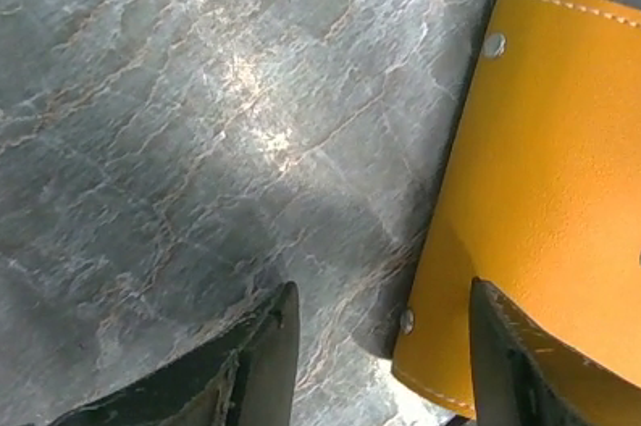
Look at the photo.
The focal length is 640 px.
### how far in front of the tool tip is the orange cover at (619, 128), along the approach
Approximately 2.7 centimetres

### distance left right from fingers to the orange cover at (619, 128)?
Right: 5.4 centimetres

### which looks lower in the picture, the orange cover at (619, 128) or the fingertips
The fingertips

